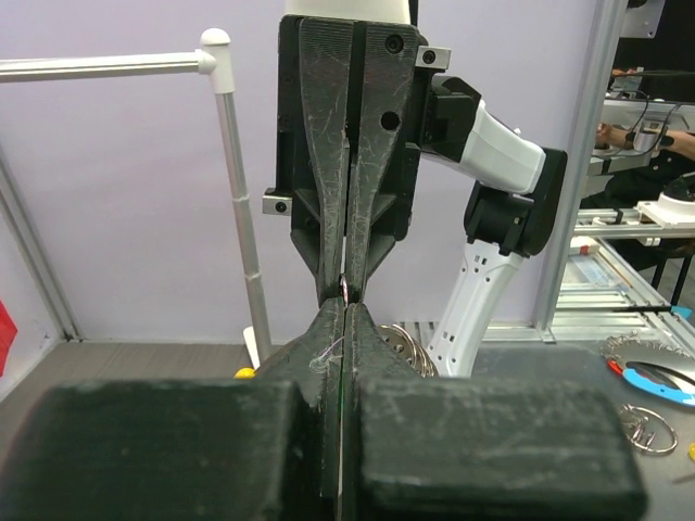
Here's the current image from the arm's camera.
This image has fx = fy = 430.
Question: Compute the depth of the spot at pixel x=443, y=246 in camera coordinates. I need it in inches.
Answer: Roughly 31.8 in from the viewpoint.

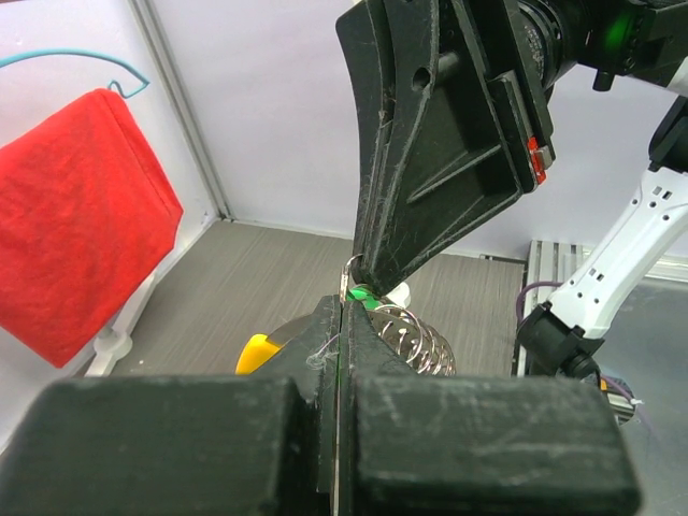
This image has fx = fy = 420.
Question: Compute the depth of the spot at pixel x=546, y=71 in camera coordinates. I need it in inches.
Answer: Roughly 7.7 in from the viewpoint.

